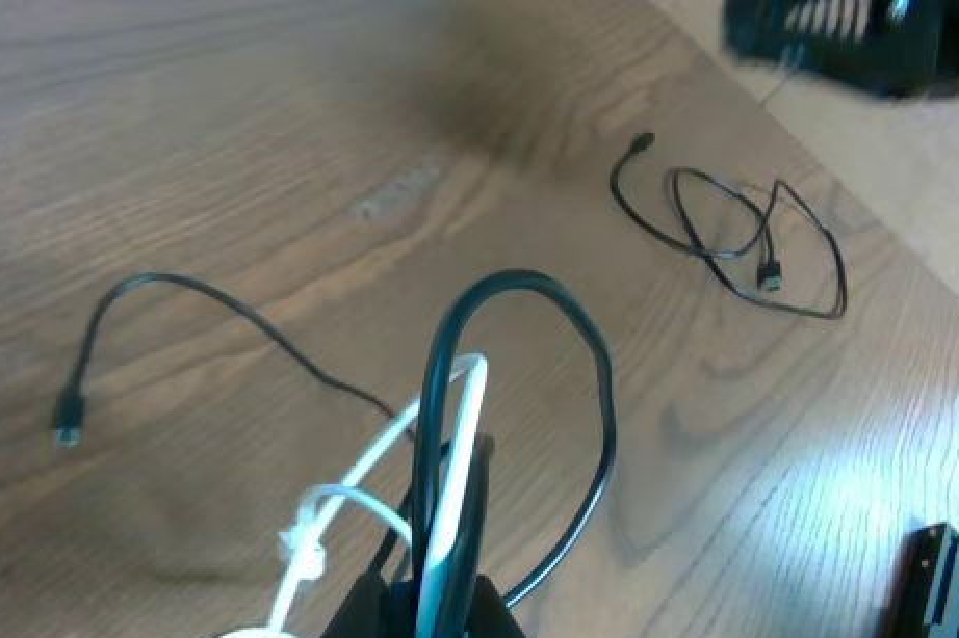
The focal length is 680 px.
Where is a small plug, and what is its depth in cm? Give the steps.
Pixel: (69, 414)
Endpoints: (68, 391), (68, 445)
Size in the image = 445 - 391 = 54 px
Physical size ≈ 2.5 cm
Distance = focal length · physical size / size in the image = 680 · 2.5 / 54 = 31.5 cm
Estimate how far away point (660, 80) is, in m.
0.674
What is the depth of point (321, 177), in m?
0.424
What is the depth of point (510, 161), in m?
0.509
